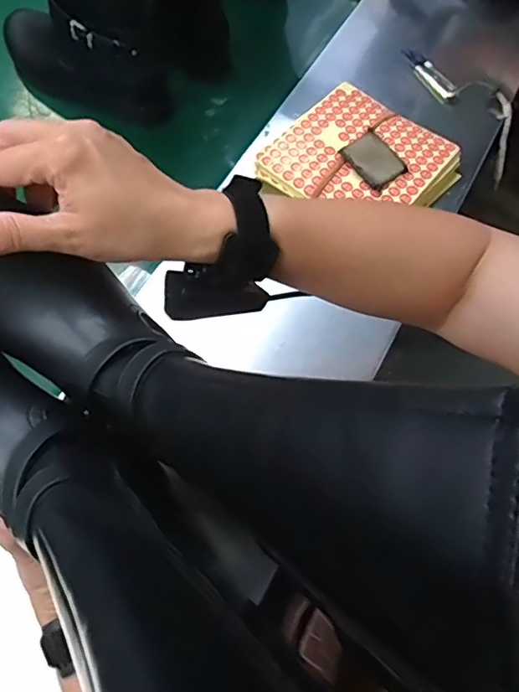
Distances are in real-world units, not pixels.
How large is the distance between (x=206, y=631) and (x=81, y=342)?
178 mm

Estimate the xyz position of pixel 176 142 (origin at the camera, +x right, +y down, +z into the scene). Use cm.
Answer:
(-10.2, -24.9, 64.3)

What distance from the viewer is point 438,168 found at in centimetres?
57.4

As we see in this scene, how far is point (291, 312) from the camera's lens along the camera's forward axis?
50.1 cm

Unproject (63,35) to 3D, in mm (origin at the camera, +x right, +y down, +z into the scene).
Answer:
(-213, -336, 569)

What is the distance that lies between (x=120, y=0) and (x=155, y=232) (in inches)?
14.16

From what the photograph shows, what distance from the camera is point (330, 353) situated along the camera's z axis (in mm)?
513

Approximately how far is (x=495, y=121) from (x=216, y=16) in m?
0.371

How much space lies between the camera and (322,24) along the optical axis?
1.628 meters

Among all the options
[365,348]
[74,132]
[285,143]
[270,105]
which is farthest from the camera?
[270,105]

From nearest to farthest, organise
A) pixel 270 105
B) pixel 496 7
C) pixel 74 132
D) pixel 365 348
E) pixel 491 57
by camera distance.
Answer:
pixel 74 132 < pixel 365 348 < pixel 270 105 < pixel 496 7 < pixel 491 57

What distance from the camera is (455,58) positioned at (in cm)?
93.3

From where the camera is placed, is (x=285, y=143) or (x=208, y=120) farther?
(x=208, y=120)

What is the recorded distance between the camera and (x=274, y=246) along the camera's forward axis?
0.322m

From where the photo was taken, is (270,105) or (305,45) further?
(305,45)

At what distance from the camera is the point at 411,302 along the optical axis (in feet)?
1.232

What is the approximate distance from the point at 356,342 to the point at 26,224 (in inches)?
12.85

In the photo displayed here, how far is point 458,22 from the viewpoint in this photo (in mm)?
845

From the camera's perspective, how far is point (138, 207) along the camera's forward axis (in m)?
0.287

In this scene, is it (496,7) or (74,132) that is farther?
(496,7)

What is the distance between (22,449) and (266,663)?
0.540 feet

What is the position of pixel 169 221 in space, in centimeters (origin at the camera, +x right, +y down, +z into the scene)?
(-5.1, -7.0, 29.5)

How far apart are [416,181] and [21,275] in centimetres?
43.0
